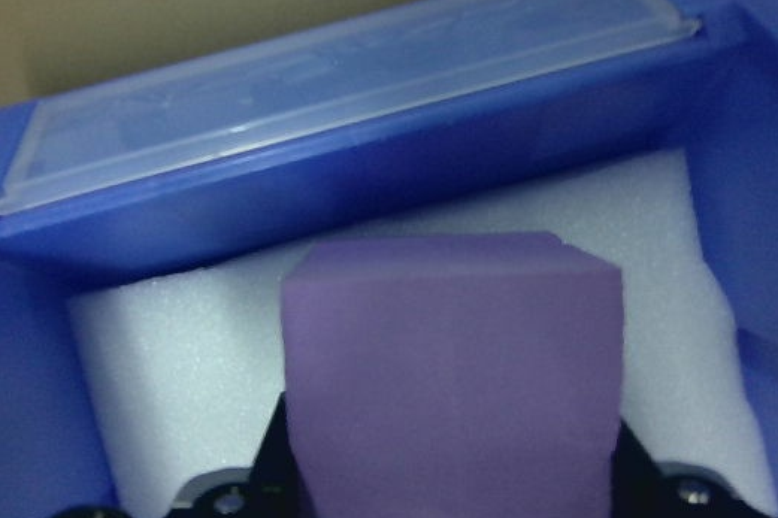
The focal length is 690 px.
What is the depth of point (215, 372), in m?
0.184
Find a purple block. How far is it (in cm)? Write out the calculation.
Pixel: (456, 362)
Edge pixels: (287, 384), (620, 384)
Size in pixels = 620 − 287 = 333 px
True size ≈ 5.9 cm
Distance from the camera = focal length × true size ÷ size in pixels = 690 × 5.9 ÷ 333 = 12.2 cm
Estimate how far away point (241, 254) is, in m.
0.189
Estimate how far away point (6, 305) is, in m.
0.160
